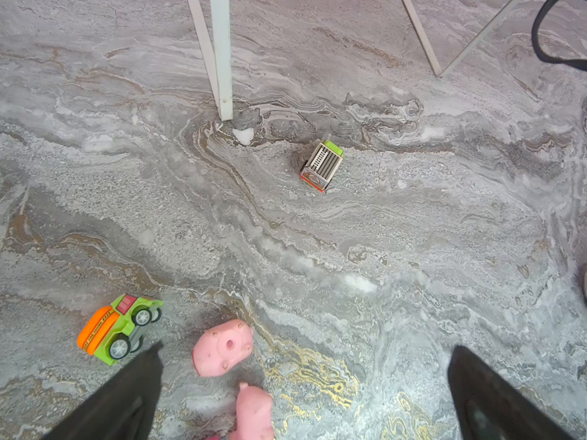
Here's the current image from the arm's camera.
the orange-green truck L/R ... left
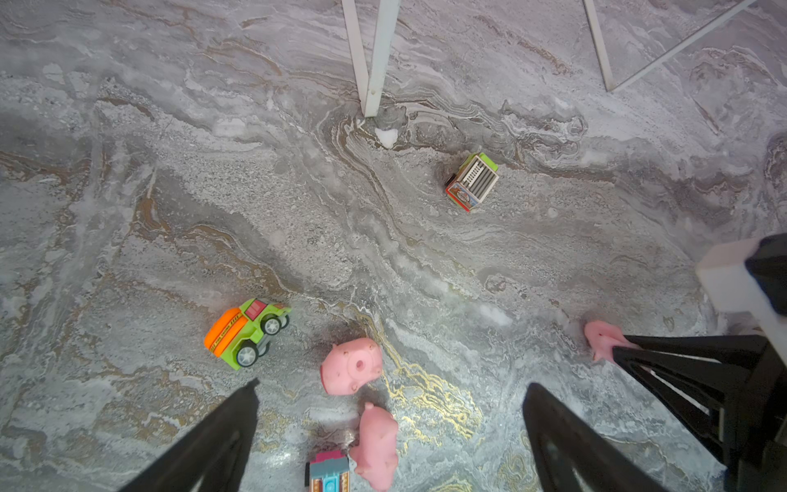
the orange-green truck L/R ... left
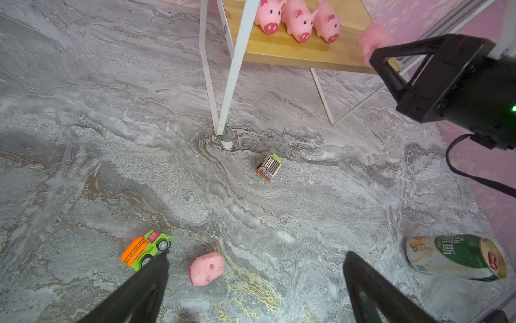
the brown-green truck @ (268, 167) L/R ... right
